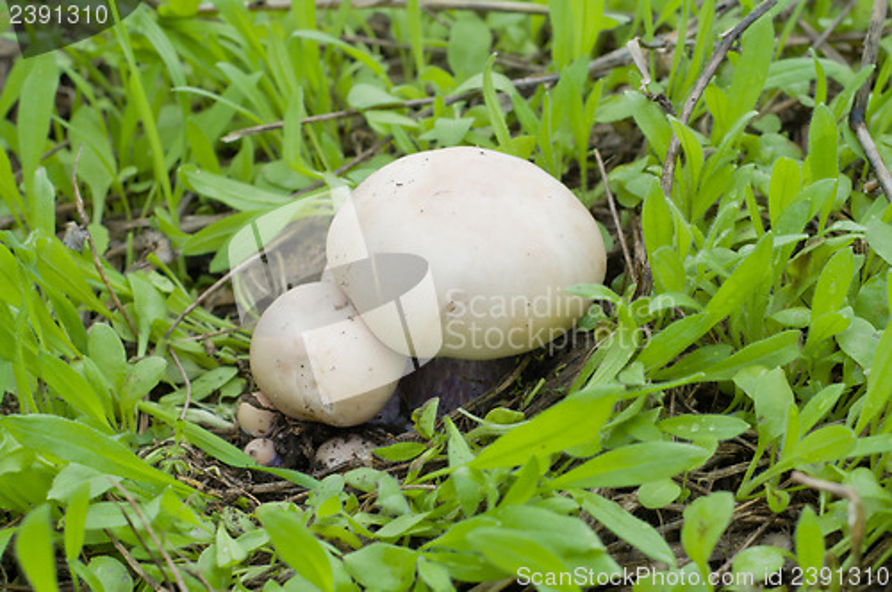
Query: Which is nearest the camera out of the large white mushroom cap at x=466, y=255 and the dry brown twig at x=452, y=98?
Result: the large white mushroom cap
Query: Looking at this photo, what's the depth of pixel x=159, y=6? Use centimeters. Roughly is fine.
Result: 47 centimetres
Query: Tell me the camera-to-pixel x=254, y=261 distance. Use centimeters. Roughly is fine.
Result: 42 centimetres
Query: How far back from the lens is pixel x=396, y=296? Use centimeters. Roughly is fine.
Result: 35 centimetres
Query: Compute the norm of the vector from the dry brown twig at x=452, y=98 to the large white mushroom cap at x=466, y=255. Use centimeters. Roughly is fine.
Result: 11 centimetres
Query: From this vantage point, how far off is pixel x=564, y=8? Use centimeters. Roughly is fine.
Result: 42 centimetres
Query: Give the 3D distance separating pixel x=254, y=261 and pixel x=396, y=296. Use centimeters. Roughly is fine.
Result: 9 centimetres
